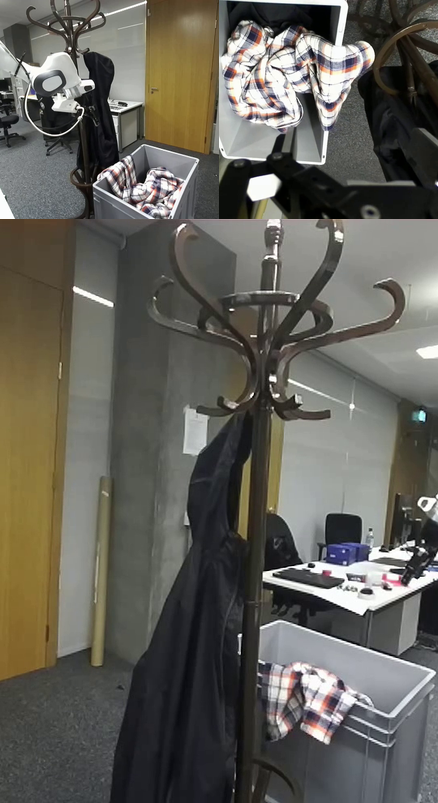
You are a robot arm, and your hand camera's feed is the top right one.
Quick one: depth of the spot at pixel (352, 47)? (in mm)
521 mm
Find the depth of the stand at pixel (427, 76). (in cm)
63.7 cm
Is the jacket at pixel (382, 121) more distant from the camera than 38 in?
no
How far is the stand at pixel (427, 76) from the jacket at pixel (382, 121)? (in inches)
7.4 in
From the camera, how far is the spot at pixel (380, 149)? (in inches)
25.7 in
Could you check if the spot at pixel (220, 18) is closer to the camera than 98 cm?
yes
